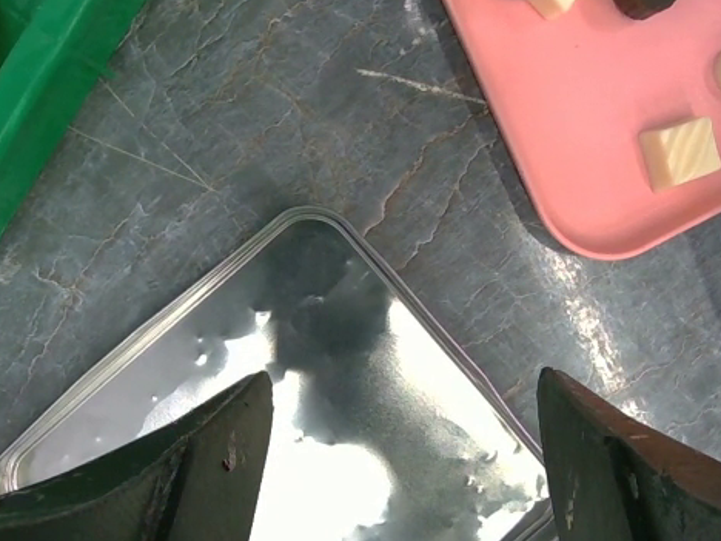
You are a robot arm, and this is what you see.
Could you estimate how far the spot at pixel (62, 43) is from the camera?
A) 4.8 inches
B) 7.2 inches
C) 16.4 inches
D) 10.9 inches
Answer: B) 7.2 inches
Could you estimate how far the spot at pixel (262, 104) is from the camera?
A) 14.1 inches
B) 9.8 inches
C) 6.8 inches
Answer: B) 9.8 inches
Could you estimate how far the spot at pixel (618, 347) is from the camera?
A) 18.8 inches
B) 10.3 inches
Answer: B) 10.3 inches
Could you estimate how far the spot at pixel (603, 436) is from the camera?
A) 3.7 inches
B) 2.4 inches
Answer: A) 3.7 inches
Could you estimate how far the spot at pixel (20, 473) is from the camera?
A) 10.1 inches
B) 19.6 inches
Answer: A) 10.1 inches
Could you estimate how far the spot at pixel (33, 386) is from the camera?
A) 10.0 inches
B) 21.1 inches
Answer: A) 10.0 inches
